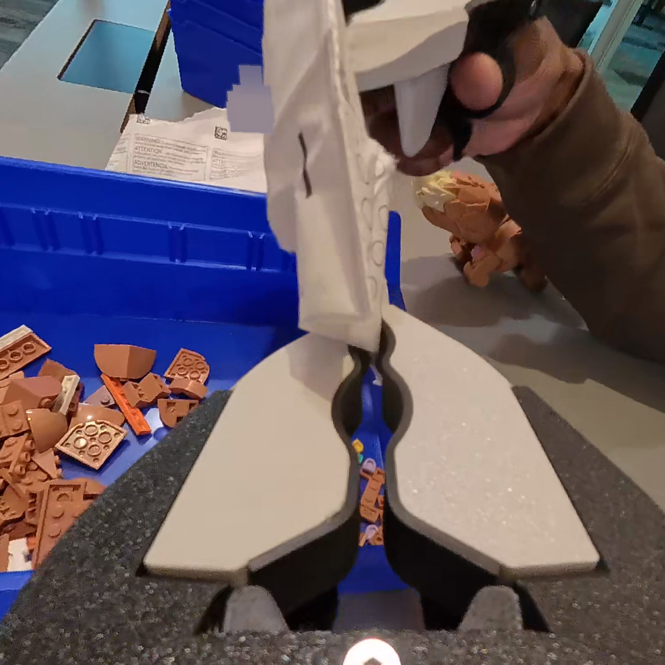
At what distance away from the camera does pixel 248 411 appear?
92mm

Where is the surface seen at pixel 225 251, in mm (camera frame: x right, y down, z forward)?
(-65, -51, 310)

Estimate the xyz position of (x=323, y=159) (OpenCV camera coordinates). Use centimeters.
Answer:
(-0.1, -3.1, 8.7)

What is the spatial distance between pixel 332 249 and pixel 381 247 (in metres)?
0.011

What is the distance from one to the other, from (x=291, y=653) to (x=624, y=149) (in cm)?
33.2

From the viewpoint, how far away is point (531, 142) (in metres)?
0.277

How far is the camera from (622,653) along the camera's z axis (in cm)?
5.0

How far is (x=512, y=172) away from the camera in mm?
299

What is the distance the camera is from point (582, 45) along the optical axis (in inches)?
110.96

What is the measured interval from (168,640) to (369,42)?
16.3cm

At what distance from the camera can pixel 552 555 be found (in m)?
0.061

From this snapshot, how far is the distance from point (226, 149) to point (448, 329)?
0.249 m

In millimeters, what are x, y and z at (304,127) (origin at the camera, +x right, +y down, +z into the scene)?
(-5, -38, 90)

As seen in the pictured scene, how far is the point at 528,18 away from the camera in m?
0.177

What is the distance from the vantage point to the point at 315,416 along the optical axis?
8.9 cm

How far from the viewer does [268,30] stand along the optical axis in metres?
0.109

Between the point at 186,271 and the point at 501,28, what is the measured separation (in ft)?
0.725
